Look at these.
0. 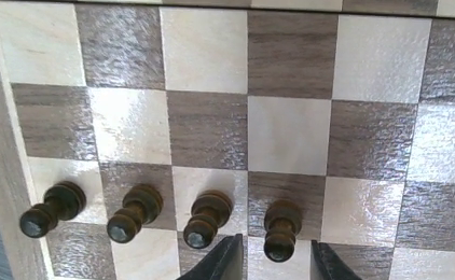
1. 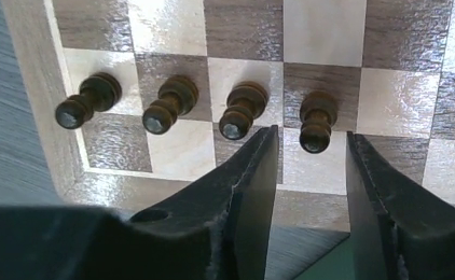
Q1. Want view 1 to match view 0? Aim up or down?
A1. Up

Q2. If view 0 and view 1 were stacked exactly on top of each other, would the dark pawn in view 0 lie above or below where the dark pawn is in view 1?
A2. Below

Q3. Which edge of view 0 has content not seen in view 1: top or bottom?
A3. Top

